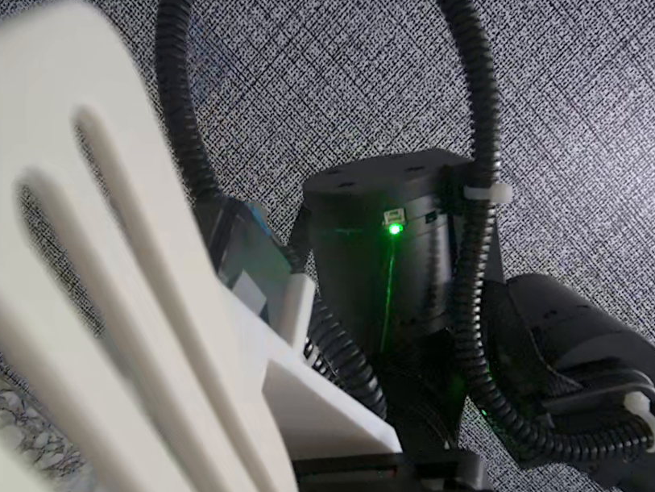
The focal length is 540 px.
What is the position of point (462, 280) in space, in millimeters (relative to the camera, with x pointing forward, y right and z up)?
(189, 46, -12)

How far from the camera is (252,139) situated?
1.827 ft

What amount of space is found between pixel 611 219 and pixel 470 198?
19.02 inches

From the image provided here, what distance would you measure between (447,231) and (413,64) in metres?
0.402

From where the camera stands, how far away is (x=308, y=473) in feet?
0.488

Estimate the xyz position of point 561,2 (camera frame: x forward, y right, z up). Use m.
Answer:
(0.554, 0.222, 0.218)

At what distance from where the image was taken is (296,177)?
566 mm

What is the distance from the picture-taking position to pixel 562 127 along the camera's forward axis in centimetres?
57.6

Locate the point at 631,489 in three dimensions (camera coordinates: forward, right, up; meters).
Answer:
(0.247, 0.134, -0.102)

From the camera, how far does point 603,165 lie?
23.08 inches

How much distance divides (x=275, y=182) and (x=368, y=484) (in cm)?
44.5

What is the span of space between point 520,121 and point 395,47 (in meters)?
0.145

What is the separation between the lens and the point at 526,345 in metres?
0.216

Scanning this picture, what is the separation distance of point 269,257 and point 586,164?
21.27 inches

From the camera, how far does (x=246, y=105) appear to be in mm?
551

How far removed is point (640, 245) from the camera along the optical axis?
0.605 meters

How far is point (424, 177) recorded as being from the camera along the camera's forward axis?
0.181 meters

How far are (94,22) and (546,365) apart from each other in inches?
7.80
